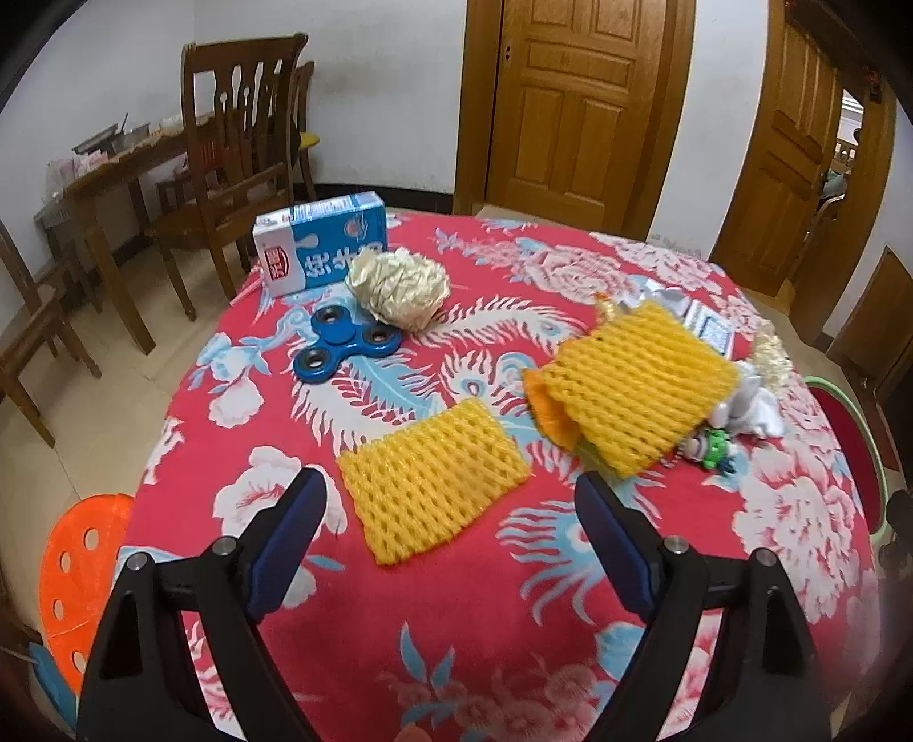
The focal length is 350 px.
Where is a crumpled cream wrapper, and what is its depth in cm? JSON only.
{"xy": [400, 289], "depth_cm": 20.6}
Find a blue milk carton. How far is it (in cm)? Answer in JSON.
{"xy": [323, 243], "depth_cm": 25.2}
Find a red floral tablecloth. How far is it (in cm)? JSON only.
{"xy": [457, 617], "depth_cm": 12.3}
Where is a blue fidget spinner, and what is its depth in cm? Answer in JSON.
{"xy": [348, 349], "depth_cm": 21.7}
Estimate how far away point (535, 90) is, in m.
1.292
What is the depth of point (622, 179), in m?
1.432
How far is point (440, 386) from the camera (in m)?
0.208
